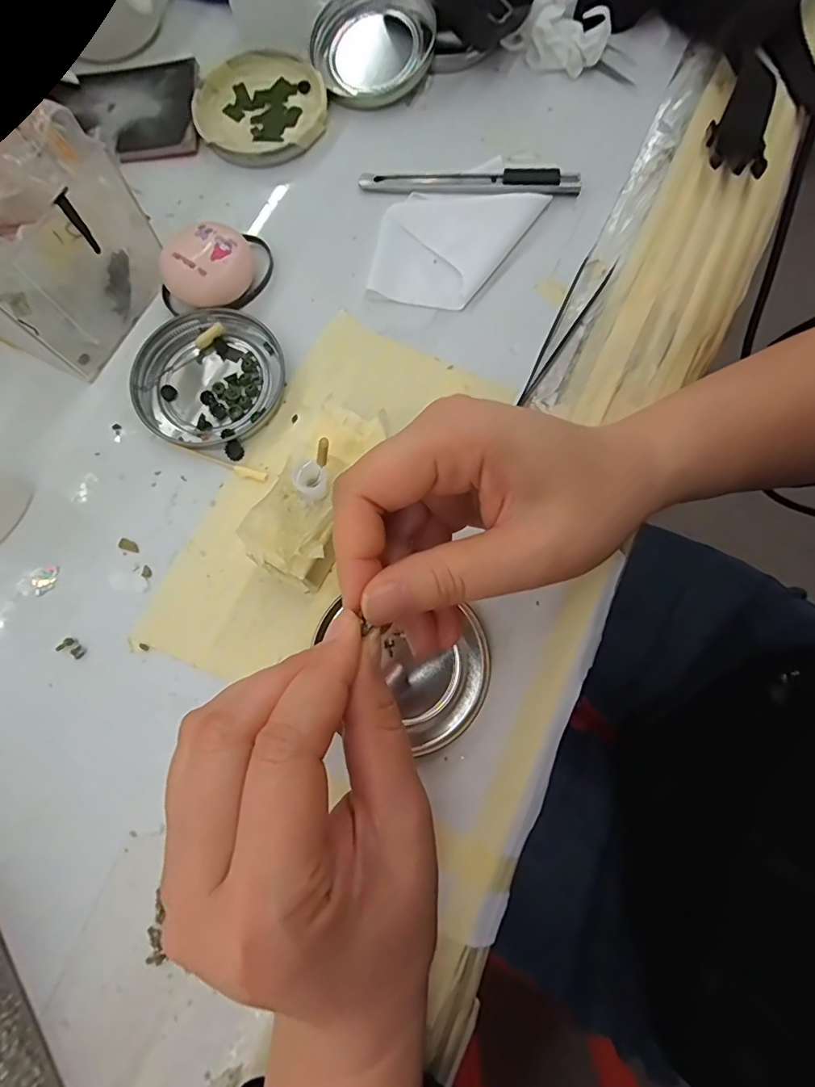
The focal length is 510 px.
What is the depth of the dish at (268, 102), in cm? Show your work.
Edges: (191, 109), (328, 109)
Physical size: about 8.4 cm
Size in pixels = 328 - 191 = 137 px
Distance = focal length * physical size / size in pixels = 510 * 8.4 / 137 = 31.3 cm
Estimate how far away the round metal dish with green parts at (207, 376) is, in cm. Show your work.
Edges: (129, 383), (286, 383)
Physical size: about 8.4 cm
Size in pixels = 286 - 129 = 157 px
Distance = focal length * physical size / size in pixels = 510 * 8.4 / 157 = 27.3 cm
